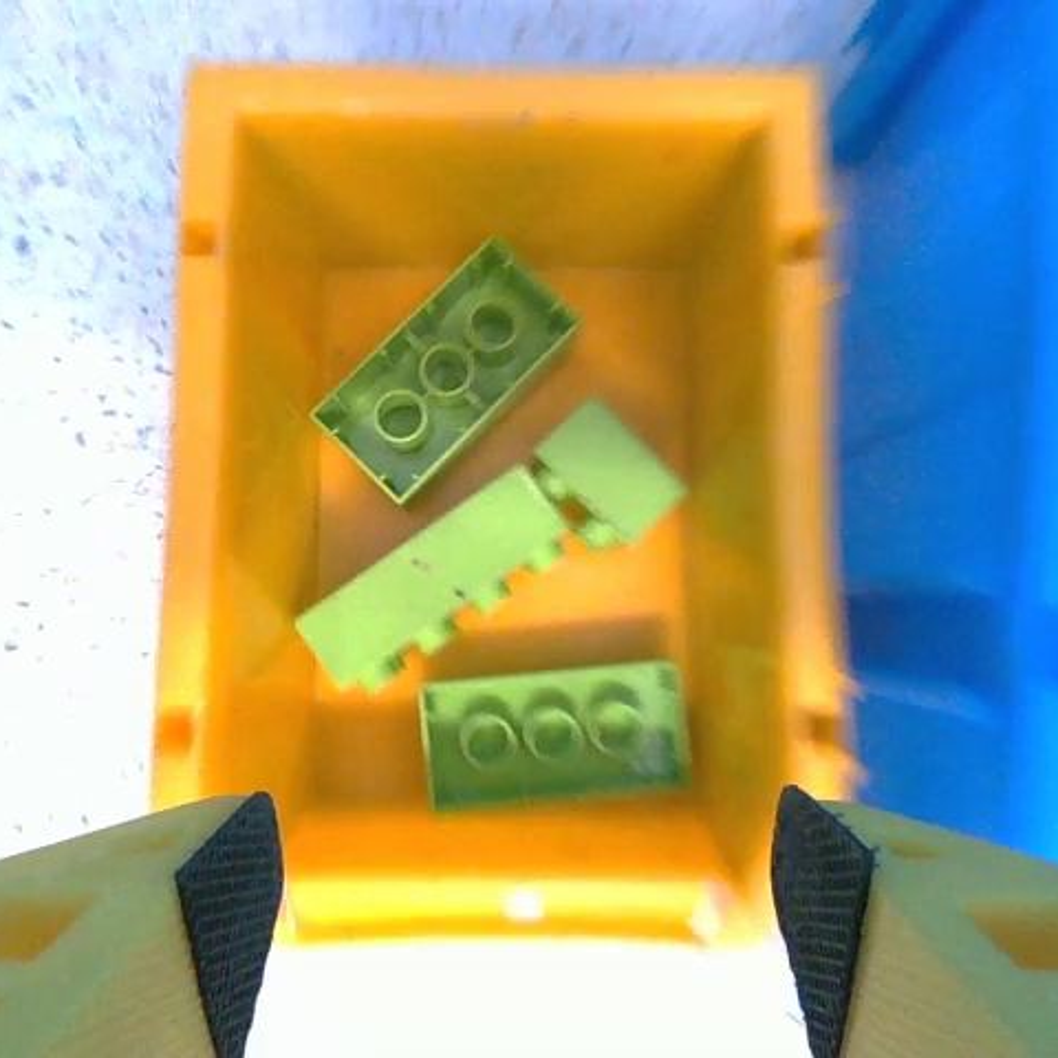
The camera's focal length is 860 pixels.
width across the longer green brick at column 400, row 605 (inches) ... 0.8
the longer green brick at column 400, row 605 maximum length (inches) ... 2.5
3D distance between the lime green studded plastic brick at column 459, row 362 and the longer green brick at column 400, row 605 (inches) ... 2.5
